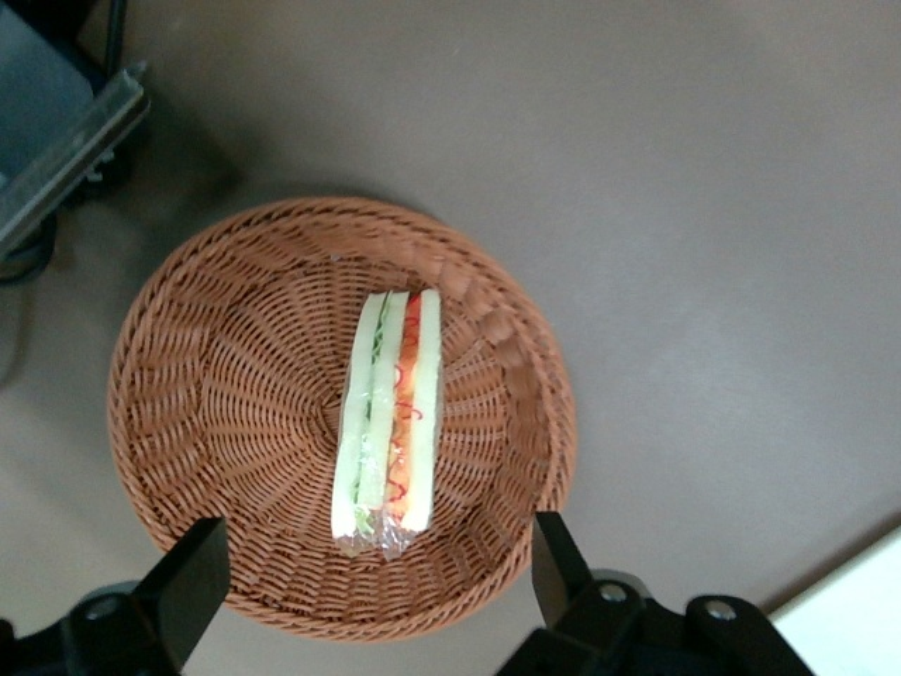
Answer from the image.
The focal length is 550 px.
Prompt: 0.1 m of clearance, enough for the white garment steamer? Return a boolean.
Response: This photo doesn't show any white garment steamer.

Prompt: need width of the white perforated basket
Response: I can't see the white perforated basket here.

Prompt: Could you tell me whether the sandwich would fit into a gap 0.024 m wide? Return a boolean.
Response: false

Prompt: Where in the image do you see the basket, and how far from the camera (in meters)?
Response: (211, 423), 0.382 m

